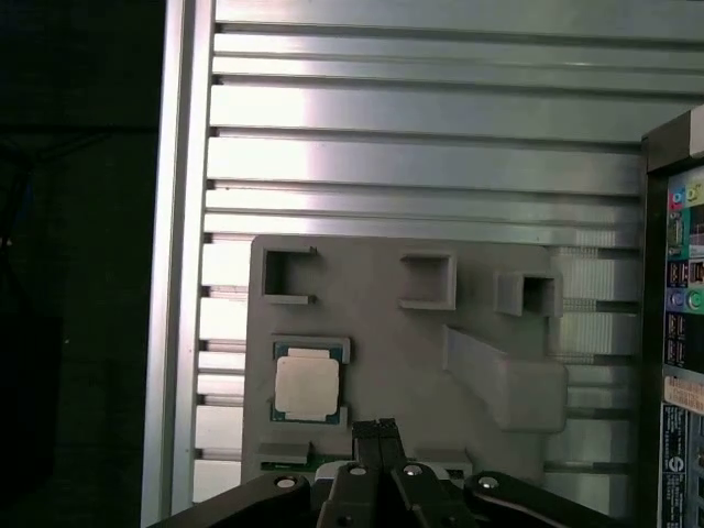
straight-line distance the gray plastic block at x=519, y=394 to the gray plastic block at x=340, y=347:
15 centimetres
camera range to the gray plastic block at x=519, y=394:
18 centimetres
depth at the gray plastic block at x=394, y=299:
32 centimetres
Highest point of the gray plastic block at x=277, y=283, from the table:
5 centimetres
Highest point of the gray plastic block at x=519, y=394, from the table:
15 centimetres
